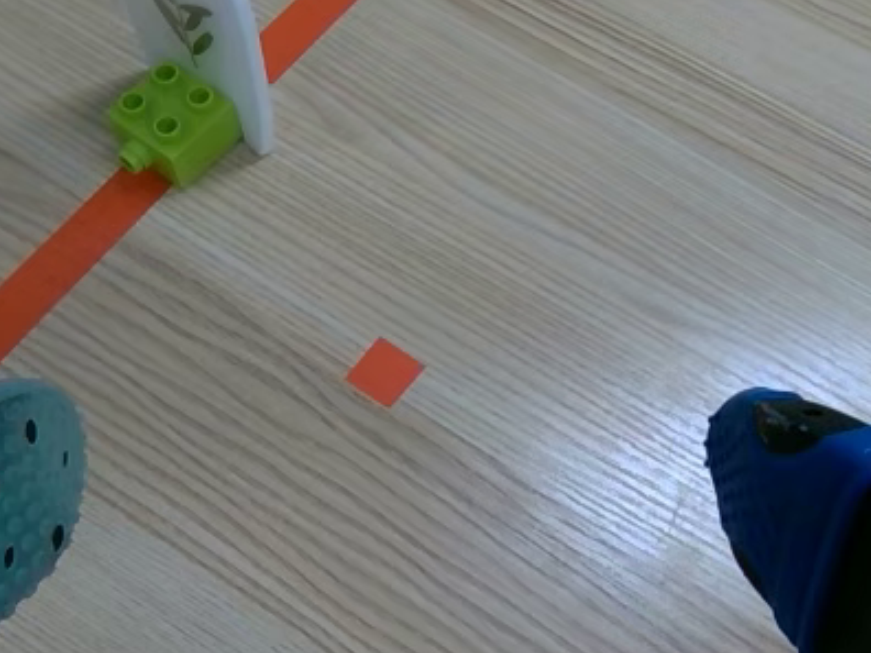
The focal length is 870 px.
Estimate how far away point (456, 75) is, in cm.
35.1
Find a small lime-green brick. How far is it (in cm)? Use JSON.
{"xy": [177, 124], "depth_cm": 30.0}
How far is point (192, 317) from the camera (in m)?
0.30
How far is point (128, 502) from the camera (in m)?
0.27
